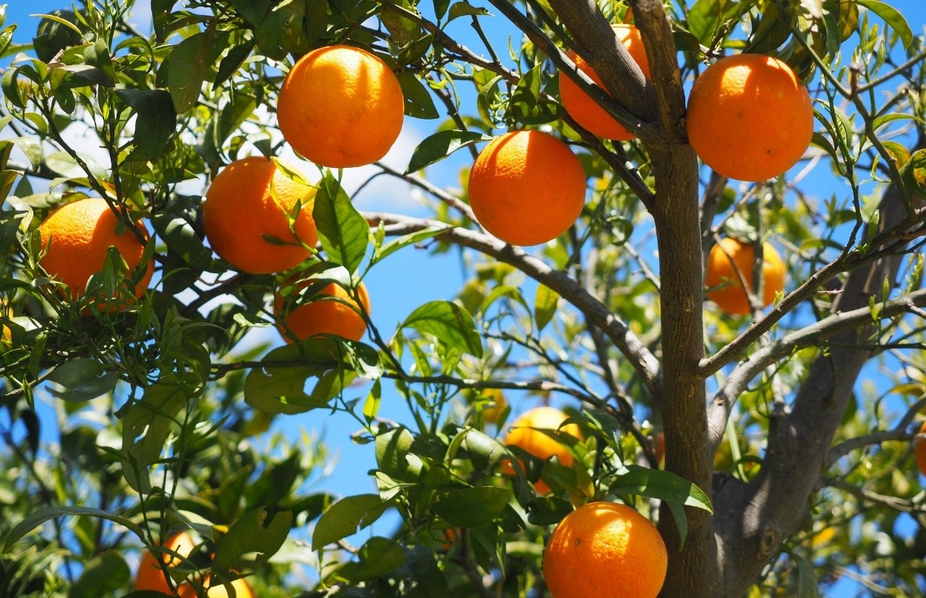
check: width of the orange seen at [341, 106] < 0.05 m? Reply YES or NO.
NO.
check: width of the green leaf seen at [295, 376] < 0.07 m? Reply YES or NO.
YES.
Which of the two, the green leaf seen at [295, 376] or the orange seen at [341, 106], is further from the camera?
The green leaf.
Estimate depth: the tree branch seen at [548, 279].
About 0.961 m.
